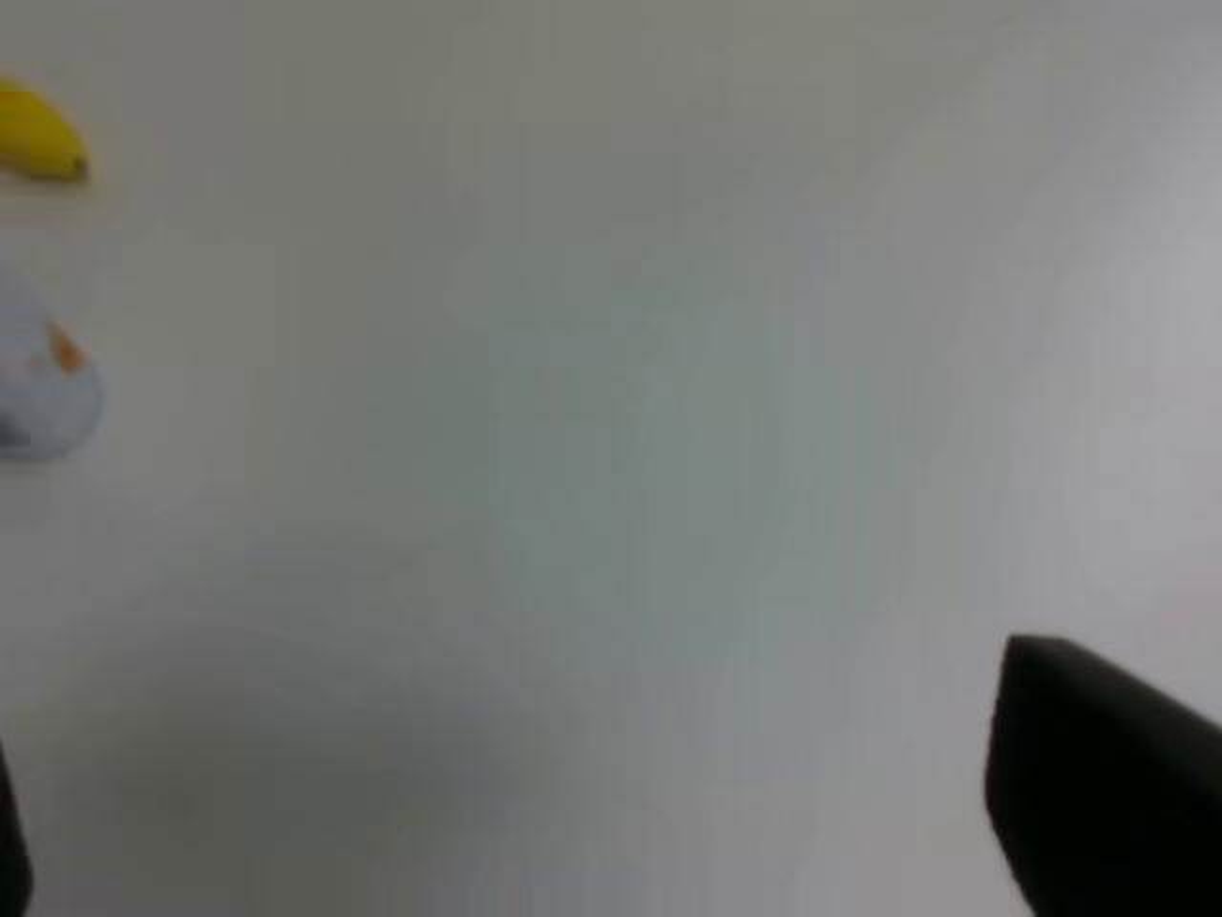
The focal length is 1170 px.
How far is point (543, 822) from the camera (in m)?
0.37
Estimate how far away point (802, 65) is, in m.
0.50
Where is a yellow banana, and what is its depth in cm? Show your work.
Position in the image: (41, 136)
Opposite edges: (44, 98), (44, 180)
Span in pixels = 180 - 98 = 82 px
Real span: about 3.3 cm
Depth = focal length * real span / span in pixels = 1170 * 3.3 / 82 = 47.1 cm
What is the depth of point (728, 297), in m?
0.45
